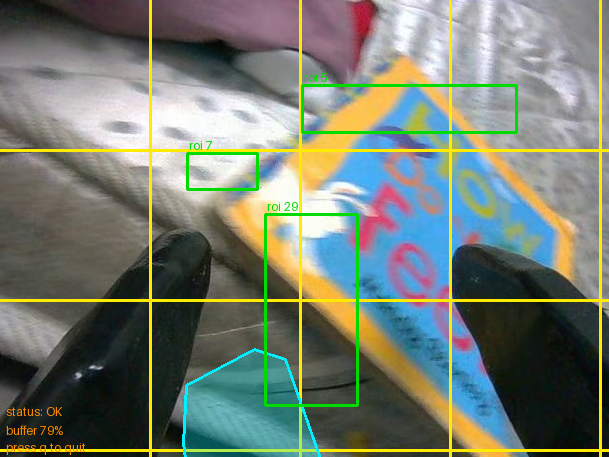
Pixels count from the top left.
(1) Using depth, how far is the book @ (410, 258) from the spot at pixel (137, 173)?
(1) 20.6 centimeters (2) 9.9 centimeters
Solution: (2) 9.9 centimeters
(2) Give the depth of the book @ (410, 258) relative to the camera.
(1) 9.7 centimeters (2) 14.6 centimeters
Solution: (2) 14.6 centimeters
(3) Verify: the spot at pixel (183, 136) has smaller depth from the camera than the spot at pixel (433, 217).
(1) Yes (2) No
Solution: (1) Yes
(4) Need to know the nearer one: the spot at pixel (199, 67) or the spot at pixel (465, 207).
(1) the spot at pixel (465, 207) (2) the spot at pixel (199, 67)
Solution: (2) the spot at pixel (199, 67)
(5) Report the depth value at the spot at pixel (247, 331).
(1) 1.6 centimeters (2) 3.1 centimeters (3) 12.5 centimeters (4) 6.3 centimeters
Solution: (3) 12.5 centimeters
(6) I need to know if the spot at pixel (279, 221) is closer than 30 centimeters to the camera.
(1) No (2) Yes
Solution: (2) Yes
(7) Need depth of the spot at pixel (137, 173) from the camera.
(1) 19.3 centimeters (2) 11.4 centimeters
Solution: (2) 11.4 centimeters
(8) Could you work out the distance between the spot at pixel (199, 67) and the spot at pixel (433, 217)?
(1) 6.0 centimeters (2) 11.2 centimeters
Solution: (2) 11.2 centimeters
